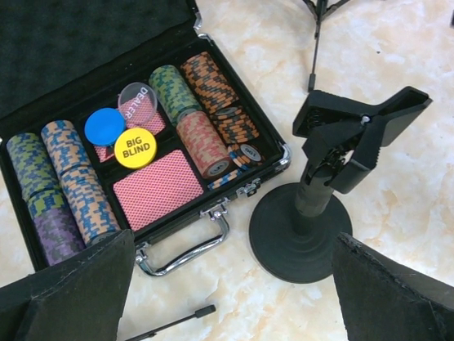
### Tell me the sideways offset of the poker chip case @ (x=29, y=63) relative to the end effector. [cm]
left: 23.1

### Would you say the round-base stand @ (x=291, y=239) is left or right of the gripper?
right

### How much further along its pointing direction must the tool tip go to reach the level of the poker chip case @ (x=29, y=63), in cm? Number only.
29.6

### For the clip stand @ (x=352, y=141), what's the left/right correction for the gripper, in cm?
right: 6.2

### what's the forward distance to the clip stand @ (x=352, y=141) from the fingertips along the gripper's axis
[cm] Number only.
5.4

